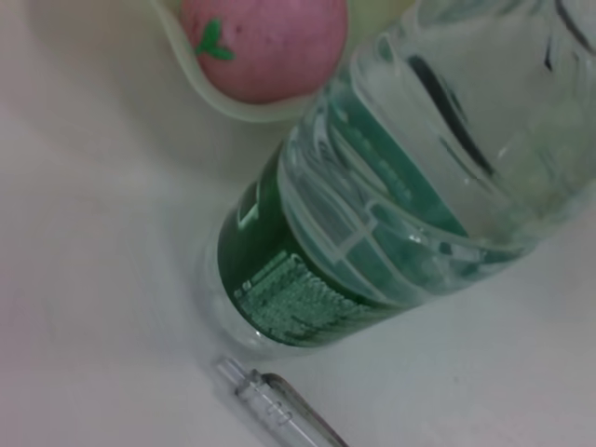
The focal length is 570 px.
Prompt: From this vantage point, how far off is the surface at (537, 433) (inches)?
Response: 9.6 in

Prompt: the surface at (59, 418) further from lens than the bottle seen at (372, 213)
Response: yes

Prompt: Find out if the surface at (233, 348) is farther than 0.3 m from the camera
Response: no

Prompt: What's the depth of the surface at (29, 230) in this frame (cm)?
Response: 19.2 cm

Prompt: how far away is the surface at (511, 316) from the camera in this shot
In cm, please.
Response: 26.3 cm

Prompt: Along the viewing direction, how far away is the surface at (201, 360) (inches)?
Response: 7.8 in

